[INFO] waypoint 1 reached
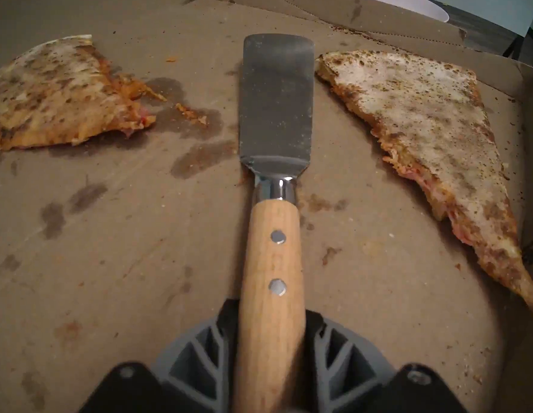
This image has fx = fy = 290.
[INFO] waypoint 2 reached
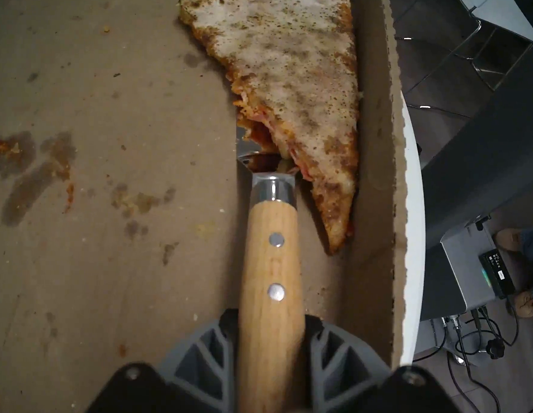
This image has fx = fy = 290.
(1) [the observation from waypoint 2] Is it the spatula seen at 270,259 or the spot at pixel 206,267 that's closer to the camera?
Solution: The spatula seen at 270,259 is closest.
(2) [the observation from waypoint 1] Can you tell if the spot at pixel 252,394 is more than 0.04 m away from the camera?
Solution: Yes.
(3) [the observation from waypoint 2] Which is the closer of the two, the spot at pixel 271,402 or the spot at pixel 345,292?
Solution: The spot at pixel 271,402 is nearer the lens.
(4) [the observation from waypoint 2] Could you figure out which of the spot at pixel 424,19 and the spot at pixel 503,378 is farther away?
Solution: Looks like the spot at pixel 424,19.
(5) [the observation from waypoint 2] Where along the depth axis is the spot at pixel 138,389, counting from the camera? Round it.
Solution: It's about 0.07 m away.
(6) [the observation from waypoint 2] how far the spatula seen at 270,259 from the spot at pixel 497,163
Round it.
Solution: roughly 0.29 m
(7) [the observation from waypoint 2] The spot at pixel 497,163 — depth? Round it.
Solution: Approximately 0.27 m.
